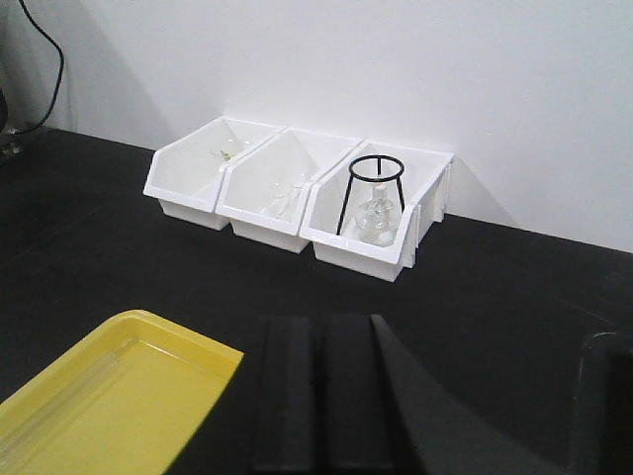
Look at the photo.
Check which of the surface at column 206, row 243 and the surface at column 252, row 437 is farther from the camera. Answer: The surface at column 206, row 243.
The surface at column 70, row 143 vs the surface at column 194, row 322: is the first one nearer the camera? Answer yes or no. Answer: No.
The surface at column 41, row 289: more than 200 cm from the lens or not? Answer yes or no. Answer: No.
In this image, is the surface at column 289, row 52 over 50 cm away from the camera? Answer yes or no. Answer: Yes.
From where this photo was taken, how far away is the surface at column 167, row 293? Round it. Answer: 71 cm.
